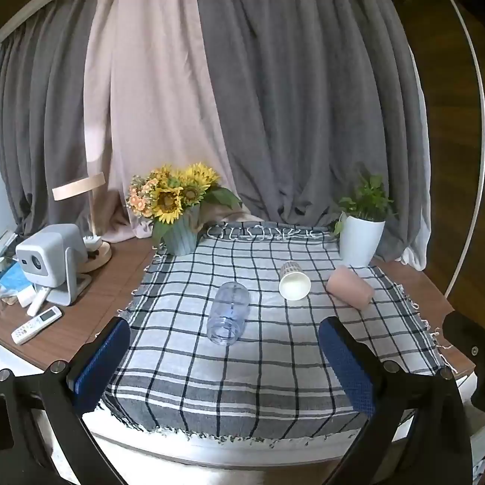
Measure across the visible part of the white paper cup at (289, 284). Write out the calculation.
Actual size: about 7.0 cm
Endpoints: (279, 292), (304, 273)
Size in the image = sqrt((304 - 279)^2 + (292 - 273)^2) = 31 px
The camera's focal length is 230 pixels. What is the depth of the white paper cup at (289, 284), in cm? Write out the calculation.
Distance from the camera = focal length * actual size / size in the image = 230 * 7.0 / 31 = 51.9 cm
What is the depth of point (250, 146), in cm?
63.8
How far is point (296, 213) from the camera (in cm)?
75.6
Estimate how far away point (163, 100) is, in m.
0.59
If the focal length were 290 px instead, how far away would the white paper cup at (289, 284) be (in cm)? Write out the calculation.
Distance from the camera = focal length * actual size / size in the image = 290 * 7.0 / 31 = 65.5 cm
